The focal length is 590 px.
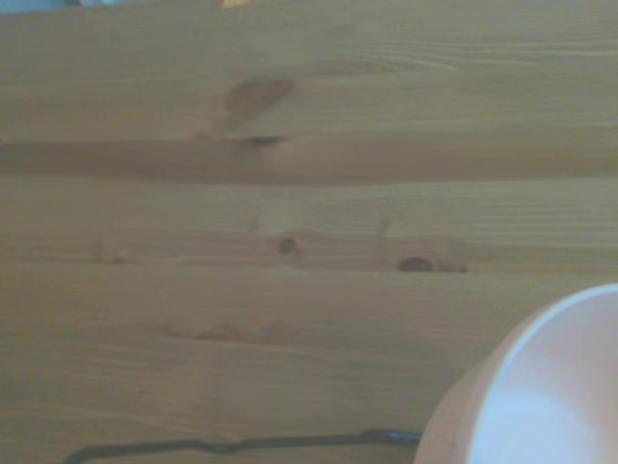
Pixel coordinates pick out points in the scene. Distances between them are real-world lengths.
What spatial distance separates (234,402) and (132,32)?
307mm

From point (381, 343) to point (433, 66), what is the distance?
0.190 m

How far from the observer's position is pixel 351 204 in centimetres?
36.5

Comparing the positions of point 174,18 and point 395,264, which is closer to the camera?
point 395,264

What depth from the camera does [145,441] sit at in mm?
332

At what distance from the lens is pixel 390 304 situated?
332 millimetres

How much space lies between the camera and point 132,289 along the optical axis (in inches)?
14.88

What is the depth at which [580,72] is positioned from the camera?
366mm

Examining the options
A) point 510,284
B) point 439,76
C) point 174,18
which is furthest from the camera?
point 174,18

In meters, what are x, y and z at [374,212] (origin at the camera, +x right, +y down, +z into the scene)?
(0.040, -0.014, 0.359)

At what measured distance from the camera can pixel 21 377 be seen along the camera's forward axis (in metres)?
0.372

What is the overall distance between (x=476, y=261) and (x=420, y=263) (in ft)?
0.100

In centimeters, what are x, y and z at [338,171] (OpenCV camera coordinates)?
(2.0, -4.0, 37.7)

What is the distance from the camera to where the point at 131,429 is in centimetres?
33.7

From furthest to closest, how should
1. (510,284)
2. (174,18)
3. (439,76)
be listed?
1. (174,18)
2. (439,76)
3. (510,284)

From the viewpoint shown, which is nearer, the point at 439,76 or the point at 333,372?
the point at 333,372

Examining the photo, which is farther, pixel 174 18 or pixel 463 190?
pixel 174 18

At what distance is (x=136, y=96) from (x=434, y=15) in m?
0.222

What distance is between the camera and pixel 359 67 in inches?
16.06

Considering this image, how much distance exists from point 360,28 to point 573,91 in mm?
149

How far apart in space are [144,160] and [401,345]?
0.222 meters

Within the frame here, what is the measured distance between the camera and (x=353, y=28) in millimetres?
423

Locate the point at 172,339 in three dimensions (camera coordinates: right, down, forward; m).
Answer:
(-0.080, 0.063, 0.355)
